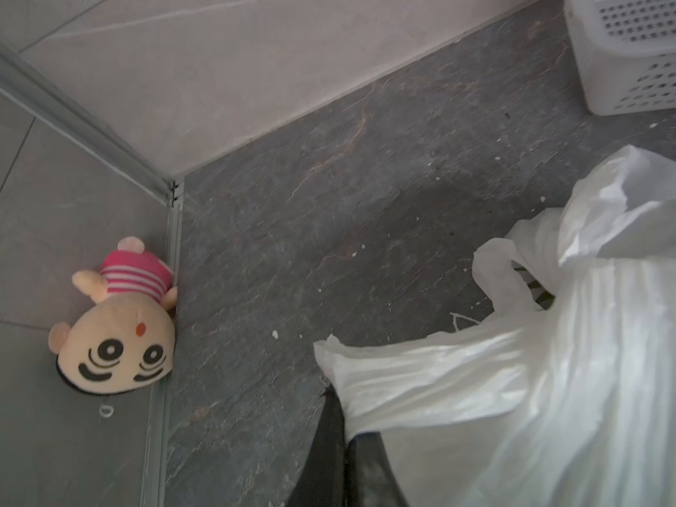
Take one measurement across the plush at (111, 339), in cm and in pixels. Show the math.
Physical size: about 16.8 cm
Endpoints: (108, 393), (116, 250)
Size in the image = sqrt((116 - 108)^2 + (393 - 250)^2) = 143 px
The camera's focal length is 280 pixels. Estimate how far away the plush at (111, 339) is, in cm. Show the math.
Distance from the camera = focal length * physical size / size in the image = 280 * 16.8 / 143 = 32.9 cm
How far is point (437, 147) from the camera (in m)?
0.376
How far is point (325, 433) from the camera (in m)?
0.074
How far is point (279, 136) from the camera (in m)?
0.487
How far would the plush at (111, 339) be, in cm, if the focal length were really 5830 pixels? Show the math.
Distance from the camera = focal length * physical size / size in the image = 5830 * 16.8 / 143 = 684.9 cm
